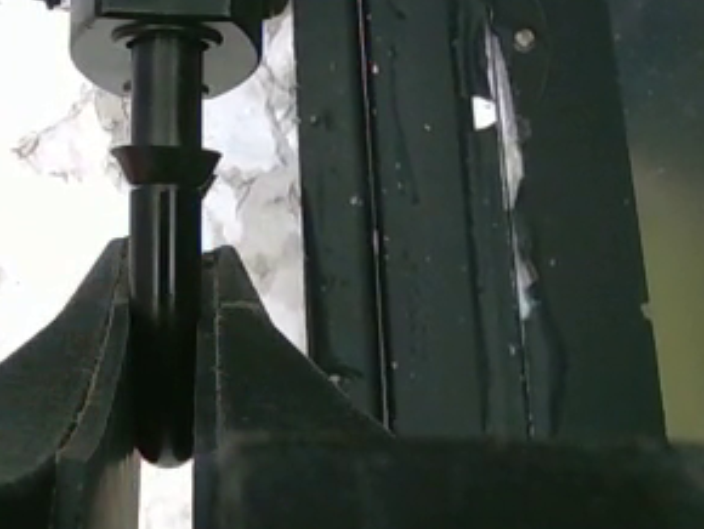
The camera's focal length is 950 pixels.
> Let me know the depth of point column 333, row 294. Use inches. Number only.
17.1
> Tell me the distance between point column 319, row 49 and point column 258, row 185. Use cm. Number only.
7.5
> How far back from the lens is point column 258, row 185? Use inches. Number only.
16.9
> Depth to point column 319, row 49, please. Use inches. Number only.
17.7
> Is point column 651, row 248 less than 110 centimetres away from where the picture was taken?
Yes.
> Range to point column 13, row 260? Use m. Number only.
0.399
